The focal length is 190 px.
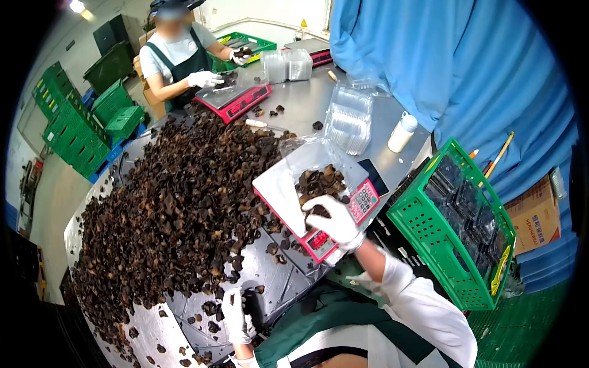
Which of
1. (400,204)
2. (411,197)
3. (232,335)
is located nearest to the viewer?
(232,335)

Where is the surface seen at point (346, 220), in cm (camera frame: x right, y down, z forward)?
(10.3, 6.5, 36.5)

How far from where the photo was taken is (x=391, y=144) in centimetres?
73.9

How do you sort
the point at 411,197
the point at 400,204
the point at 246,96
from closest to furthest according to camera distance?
1. the point at 411,197
2. the point at 400,204
3. the point at 246,96

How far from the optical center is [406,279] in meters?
0.319

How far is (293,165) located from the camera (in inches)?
22.32

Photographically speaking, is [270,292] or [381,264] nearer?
[381,264]

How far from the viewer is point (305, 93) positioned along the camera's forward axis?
966 millimetres

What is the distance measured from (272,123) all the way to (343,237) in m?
0.608

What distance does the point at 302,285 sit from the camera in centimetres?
52.4

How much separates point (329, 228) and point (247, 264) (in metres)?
0.324

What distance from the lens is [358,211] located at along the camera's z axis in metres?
0.572

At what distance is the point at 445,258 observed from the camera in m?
0.451

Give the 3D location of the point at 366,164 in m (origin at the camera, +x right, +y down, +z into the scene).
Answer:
(0.292, -0.097, 0.730)

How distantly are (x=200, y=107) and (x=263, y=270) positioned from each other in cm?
83.6

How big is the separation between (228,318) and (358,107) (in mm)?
874

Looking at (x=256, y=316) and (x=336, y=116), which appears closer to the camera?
(x=256, y=316)

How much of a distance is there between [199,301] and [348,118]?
856 mm

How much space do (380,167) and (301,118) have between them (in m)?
0.417

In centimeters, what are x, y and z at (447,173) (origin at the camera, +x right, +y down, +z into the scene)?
(58.2, -5.9, 54.9)

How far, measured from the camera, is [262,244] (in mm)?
572

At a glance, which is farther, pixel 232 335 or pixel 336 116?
pixel 336 116

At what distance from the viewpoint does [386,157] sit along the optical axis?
0.747 metres
